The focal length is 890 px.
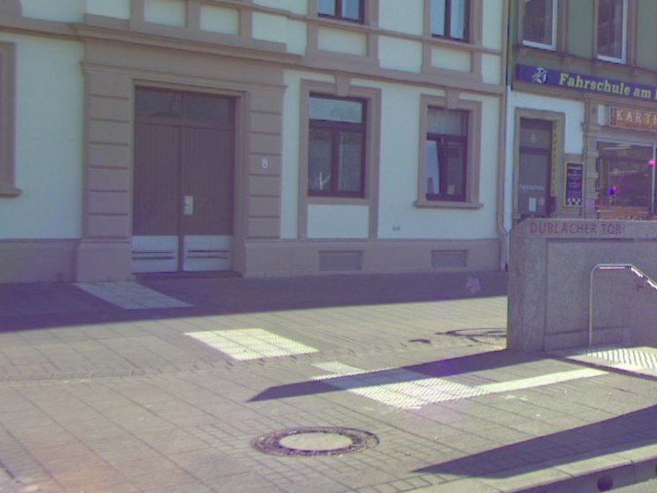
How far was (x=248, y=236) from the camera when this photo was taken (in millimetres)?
16494

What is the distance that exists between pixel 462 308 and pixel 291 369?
518 cm

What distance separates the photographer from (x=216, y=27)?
16.0 m

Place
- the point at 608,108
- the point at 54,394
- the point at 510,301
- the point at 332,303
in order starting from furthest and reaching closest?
the point at 608,108 → the point at 332,303 → the point at 510,301 → the point at 54,394

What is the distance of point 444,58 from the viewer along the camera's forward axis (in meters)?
18.5

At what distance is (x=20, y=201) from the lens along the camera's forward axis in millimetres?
14995

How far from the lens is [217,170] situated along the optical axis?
1657cm

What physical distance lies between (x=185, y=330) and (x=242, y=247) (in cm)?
628

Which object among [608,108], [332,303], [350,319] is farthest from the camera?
[608,108]

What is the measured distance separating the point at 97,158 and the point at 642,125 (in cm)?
1299

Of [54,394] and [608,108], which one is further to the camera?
[608,108]

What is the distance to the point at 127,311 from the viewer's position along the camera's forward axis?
1170 cm

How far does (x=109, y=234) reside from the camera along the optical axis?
15.4 metres

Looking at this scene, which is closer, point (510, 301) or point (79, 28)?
point (510, 301)

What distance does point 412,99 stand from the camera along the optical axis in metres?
18.1

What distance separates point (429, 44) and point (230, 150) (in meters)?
4.62

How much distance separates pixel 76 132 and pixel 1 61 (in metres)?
1.41

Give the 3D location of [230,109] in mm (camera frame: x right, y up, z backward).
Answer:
(-1674, 2365, -16689)

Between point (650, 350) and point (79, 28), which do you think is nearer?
point (650, 350)

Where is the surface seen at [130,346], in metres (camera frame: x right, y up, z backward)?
(-1.88, -0.95, -9.53)

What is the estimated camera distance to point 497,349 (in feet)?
29.1

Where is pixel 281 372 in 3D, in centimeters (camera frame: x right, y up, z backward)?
(-37, -105, -799)

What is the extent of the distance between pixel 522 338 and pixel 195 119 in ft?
29.8
